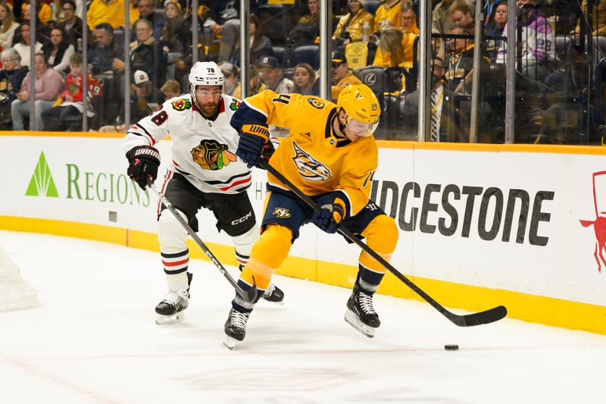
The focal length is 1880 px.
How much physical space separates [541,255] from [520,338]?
2.40 ft

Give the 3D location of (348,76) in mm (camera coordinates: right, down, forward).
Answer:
(299, -814, 12258)

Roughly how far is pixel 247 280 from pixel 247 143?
643 mm

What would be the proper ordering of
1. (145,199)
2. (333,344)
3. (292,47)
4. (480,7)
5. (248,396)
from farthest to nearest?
1. (145,199)
2. (292,47)
3. (480,7)
4. (333,344)
5. (248,396)

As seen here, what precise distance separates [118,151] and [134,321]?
257 inches

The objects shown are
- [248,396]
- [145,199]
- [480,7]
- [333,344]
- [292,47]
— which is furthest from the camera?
[145,199]

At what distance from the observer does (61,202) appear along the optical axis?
17.1m

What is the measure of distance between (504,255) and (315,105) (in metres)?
1.78

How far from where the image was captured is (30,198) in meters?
17.6

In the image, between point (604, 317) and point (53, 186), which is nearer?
point (604, 317)

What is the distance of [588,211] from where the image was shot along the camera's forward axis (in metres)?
8.94

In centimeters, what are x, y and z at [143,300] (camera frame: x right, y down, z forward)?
(-91, 56, 1077)

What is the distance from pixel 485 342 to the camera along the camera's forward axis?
336 inches

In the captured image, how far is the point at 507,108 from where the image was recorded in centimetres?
1019

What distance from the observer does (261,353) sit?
8031 millimetres

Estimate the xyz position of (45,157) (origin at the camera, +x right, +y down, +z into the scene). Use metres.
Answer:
(-2.37, -0.41, 17.34)

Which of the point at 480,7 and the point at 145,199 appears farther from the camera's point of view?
the point at 145,199

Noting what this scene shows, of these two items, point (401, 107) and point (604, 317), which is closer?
point (604, 317)

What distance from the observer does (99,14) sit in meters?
16.6

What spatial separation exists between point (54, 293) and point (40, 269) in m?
1.98

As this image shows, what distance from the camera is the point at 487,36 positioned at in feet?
33.9

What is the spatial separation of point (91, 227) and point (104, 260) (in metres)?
2.45

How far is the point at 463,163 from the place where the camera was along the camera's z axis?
10312 millimetres
